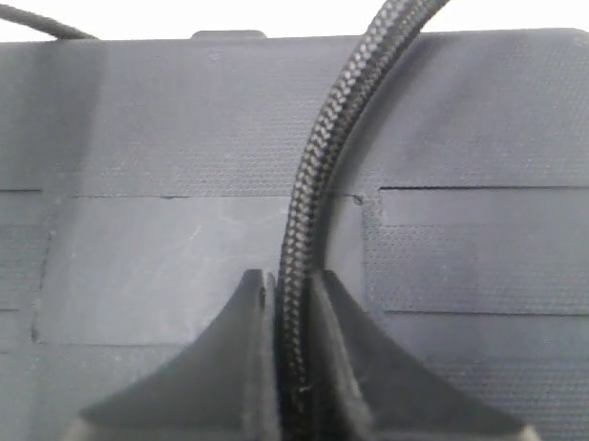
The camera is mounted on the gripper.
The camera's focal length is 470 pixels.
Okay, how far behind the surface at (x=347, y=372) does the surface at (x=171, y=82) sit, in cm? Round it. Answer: Approx. 8 centimeters.
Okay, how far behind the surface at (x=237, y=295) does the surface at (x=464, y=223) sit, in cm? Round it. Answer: Approx. 3 centimeters.
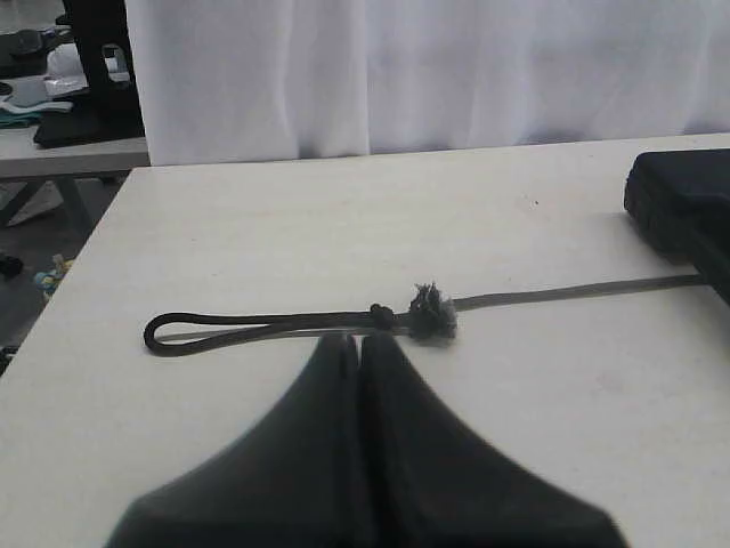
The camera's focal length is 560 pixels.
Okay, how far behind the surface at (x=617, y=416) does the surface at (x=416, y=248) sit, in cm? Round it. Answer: Approx. 17 centimeters.
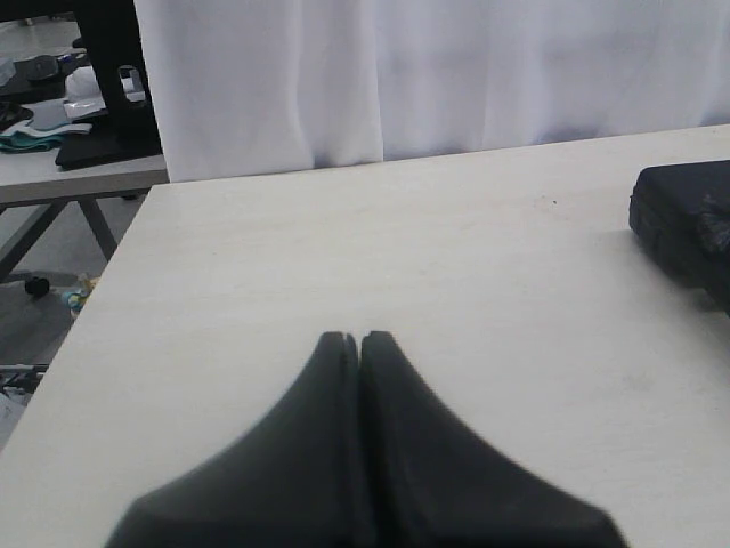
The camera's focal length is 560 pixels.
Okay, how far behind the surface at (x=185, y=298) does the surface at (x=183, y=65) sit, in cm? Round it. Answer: Approx. 14 centimeters.
